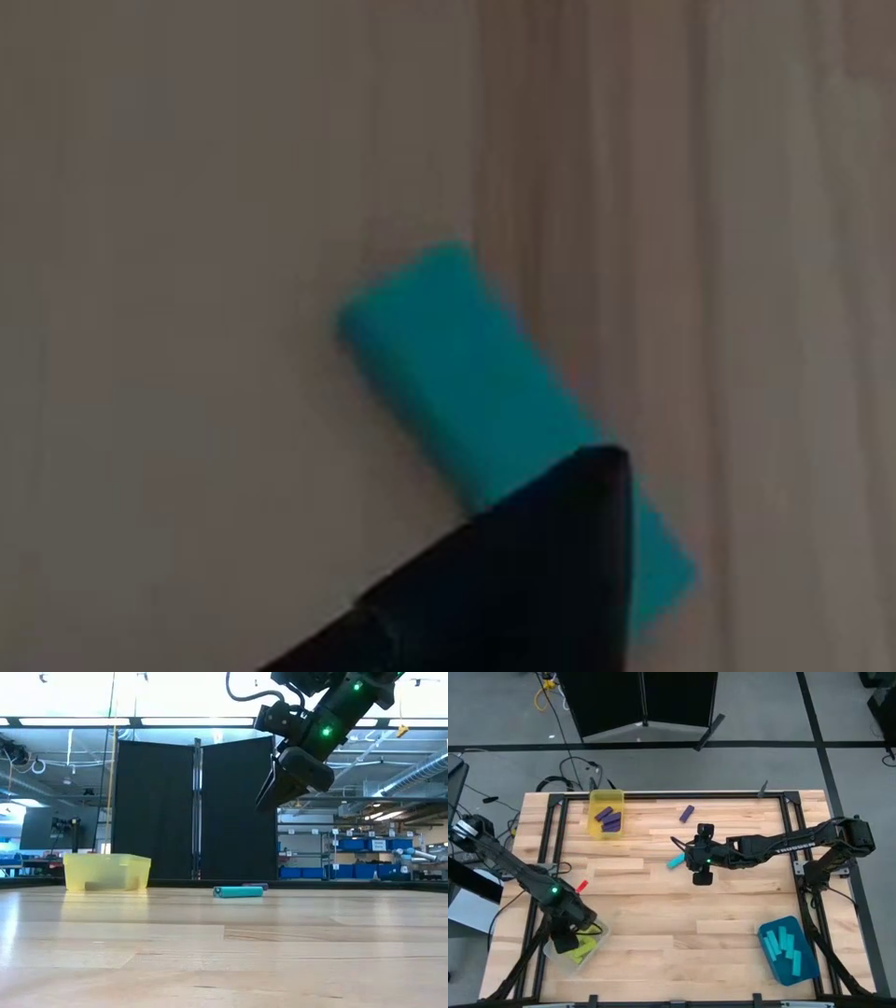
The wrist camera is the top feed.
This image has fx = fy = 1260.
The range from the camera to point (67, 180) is 9.0 inches.
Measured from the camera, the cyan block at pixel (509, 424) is 8.8 inches away.
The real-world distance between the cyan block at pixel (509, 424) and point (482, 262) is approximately 1.4 inches.
